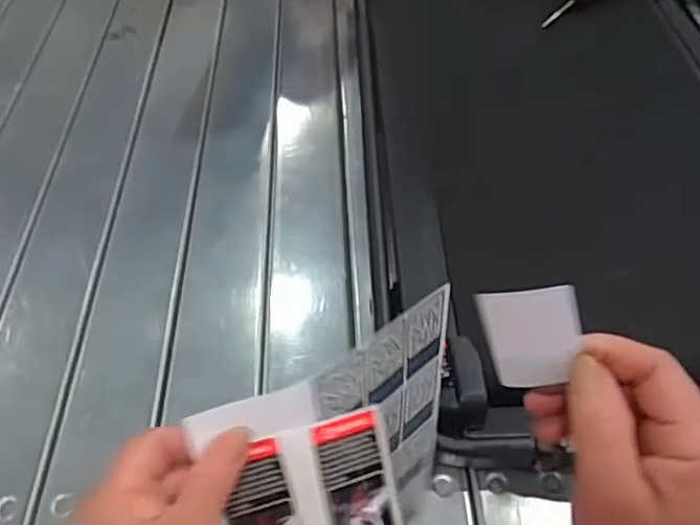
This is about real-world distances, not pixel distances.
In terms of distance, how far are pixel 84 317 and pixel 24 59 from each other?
607 mm

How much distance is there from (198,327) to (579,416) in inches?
22.21

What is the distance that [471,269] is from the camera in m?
1.183

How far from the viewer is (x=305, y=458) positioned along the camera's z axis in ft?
1.067

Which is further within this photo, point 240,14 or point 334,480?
point 240,14

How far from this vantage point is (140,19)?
1.224 meters

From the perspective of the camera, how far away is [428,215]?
122.8 centimetres

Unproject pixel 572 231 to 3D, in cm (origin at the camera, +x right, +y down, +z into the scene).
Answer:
(36.0, -5.0, 107.5)

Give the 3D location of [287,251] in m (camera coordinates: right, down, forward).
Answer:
(-0.078, -0.014, 0.831)

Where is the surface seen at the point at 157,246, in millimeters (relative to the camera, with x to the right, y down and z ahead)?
(-242, -20, 837)

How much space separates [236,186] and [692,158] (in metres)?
0.623

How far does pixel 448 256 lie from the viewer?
1204 millimetres

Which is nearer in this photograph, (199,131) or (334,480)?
(334,480)

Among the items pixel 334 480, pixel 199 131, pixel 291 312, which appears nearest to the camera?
pixel 334 480

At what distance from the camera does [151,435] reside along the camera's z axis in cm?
30.9

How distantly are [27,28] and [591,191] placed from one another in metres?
1.025

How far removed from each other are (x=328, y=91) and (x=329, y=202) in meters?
0.268

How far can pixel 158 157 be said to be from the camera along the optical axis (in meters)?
0.948

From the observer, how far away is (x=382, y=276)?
0.710 meters

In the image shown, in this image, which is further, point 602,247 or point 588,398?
point 602,247

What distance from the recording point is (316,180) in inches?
36.13

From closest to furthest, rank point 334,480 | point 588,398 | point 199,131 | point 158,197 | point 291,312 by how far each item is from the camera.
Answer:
point 588,398 < point 334,480 < point 291,312 < point 158,197 < point 199,131

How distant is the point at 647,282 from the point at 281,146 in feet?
1.860
